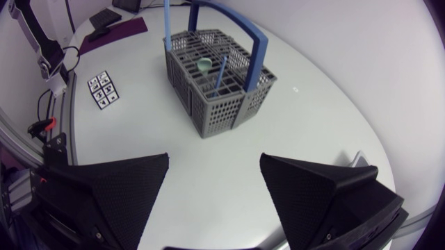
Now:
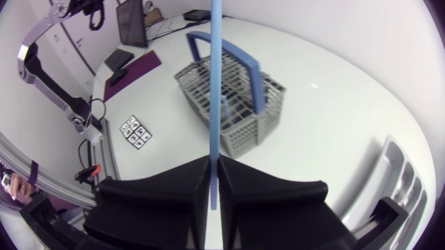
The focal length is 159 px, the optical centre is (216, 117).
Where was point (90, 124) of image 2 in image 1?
[58, 73]
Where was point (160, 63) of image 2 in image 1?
[146, 30]
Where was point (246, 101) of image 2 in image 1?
[236, 77]
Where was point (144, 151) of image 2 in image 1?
[107, 113]
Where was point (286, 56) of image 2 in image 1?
[273, 57]
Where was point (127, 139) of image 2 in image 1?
[92, 94]
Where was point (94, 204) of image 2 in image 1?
[41, 161]
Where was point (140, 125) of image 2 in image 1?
[110, 82]
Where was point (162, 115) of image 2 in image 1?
[135, 79]
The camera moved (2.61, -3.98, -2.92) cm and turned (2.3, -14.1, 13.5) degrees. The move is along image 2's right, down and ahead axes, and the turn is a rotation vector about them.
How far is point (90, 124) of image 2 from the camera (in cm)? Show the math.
In image 1: (58, 73)
Lens distortion: too large to triangulate
Depth: about 38.7 cm
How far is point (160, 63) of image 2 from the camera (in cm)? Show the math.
In image 1: (146, 30)
Lens distortion: too large to triangulate
Depth: about 68.0 cm
